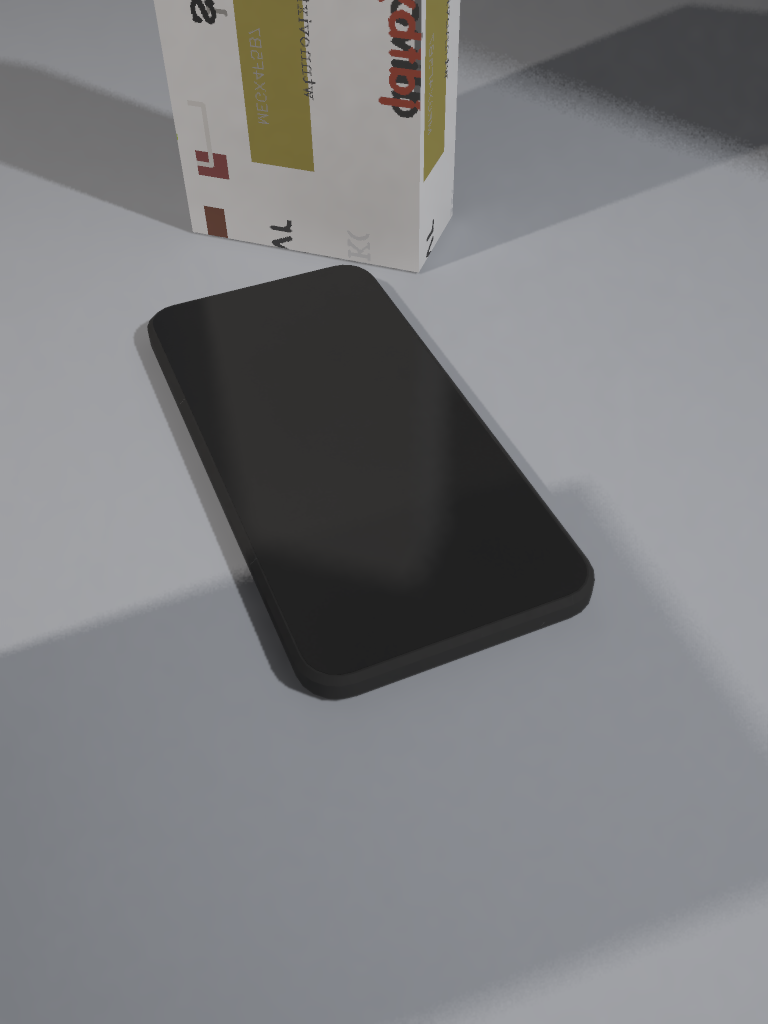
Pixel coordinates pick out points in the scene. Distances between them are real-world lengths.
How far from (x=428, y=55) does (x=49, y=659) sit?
20.1 cm

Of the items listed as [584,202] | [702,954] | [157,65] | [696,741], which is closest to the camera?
[702,954]

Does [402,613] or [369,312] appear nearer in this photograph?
[402,613]

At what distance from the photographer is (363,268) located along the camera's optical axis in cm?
34.5

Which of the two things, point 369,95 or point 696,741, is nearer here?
point 696,741

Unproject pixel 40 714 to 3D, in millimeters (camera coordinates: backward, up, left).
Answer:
(-223, -45, 76)

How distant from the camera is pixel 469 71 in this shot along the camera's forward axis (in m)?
0.456

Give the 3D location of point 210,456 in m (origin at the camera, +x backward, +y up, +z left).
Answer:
(-0.268, 0.015, 0.046)

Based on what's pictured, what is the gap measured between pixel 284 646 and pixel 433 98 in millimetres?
181

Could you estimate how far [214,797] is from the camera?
20.8cm

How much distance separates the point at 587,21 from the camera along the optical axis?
1.623ft

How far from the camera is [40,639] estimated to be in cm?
23.7

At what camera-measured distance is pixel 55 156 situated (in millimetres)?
405

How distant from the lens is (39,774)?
0.213m

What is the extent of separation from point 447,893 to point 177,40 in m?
0.260

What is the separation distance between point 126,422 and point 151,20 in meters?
0.309

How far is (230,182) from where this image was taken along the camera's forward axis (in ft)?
1.121

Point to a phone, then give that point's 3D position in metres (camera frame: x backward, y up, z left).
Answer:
(361, 482), at (-0.260, 0.008, 0.006)
